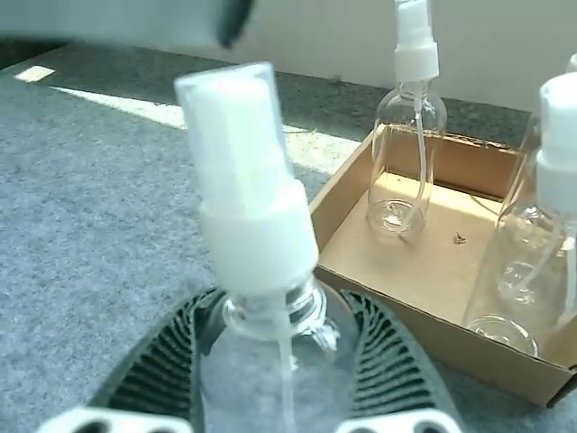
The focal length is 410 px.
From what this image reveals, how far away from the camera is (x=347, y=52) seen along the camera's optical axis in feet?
1.472

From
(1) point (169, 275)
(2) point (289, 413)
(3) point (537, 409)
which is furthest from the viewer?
(1) point (169, 275)

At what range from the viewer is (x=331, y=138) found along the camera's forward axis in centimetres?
38.1

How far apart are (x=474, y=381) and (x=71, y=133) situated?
42.6 cm

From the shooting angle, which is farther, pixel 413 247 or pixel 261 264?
pixel 413 247

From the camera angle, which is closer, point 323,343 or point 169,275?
point 323,343

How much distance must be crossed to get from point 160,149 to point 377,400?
1.165 ft

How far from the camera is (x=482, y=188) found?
303 mm

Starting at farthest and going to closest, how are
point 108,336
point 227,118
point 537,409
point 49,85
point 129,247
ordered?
point 49,85 → point 129,247 → point 108,336 → point 537,409 → point 227,118

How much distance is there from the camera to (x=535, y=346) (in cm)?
21.2

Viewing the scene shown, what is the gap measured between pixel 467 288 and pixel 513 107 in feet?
0.785

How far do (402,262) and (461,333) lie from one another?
79mm

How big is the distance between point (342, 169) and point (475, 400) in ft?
0.506

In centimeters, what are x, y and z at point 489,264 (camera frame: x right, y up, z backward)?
(11.9, -3.0, -25.6)

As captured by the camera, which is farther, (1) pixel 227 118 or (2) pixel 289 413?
(2) pixel 289 413

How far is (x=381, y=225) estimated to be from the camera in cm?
28.6

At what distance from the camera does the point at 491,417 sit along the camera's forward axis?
0.626ft

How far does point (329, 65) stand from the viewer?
46.8cm

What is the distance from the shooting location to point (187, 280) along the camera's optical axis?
26.5 centimetres

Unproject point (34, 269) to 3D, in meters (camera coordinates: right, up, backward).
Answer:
(-0.183, -0.036, -0.283)

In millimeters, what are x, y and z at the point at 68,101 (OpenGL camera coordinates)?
(-274, 137, -485)

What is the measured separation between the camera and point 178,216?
313mm

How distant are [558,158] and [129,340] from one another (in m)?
0.227
